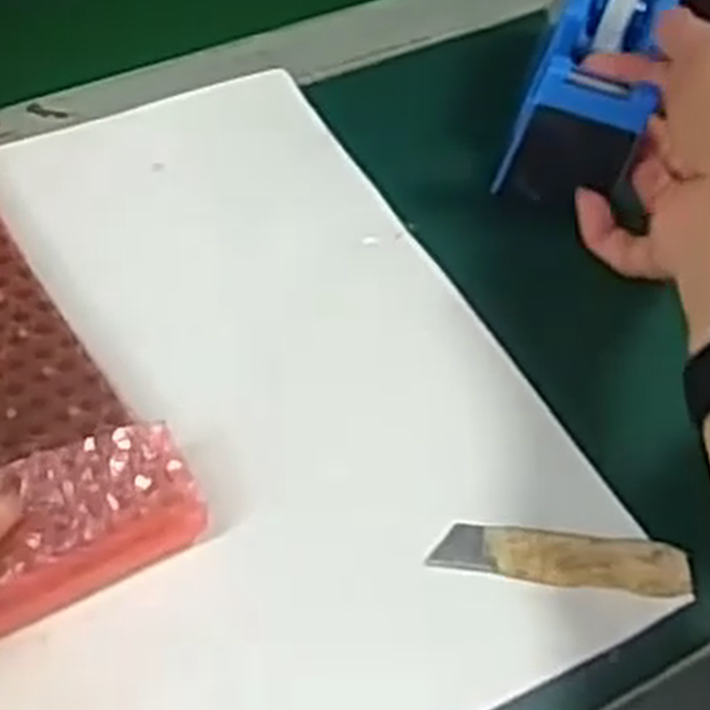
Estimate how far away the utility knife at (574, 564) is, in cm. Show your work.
Edges: (437, 544), (692, 573)
True size parallel to the image plane ~ 8.9 cm
Apparent size = sqrt((692 - 437)**2 + (573 - 544)**2) = 257 px
Focal length ~ 1210 px
Distance = focal length * true size / apparent size = 1210 * 8.9 / 257 = 41.9 cm
